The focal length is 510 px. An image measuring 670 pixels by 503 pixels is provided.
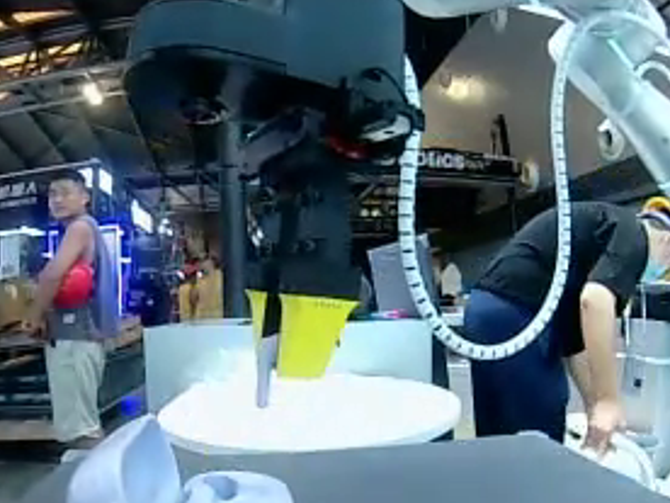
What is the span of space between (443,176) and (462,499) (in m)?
5.098

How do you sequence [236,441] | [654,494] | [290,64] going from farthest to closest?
[236,441]
[654,494]
[290,64]

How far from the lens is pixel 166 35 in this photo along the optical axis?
0.169m

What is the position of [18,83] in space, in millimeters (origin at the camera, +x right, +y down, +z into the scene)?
(-3313, -2049, 4675)

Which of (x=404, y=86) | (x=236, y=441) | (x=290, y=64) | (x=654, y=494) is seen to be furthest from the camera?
(x=236, y=441)

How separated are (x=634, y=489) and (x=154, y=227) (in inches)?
222.36

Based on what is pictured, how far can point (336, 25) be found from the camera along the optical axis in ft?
0.640

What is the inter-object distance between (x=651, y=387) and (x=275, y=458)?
1766 millimetres

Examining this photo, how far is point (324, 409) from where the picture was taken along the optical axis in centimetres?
96.9

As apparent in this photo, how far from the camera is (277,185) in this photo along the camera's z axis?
22.2 centimetres

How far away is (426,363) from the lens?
1503 mm

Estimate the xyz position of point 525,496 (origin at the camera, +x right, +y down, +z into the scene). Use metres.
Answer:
(0.204, 0.232, 0.451)

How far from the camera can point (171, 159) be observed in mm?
6048

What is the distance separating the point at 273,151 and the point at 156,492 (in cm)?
15.7

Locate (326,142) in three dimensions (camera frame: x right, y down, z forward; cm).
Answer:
(-0.2, -4.4, 20.1)

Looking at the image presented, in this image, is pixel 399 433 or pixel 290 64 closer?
pixel 290 64

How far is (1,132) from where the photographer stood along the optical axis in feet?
17.569

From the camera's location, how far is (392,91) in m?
0.202

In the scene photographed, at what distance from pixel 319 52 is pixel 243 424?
0.765 metres

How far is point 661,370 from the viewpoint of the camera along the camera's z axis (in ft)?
5.560

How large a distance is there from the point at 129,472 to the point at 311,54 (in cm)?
16.0

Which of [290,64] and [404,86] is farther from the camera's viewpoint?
[404,86]
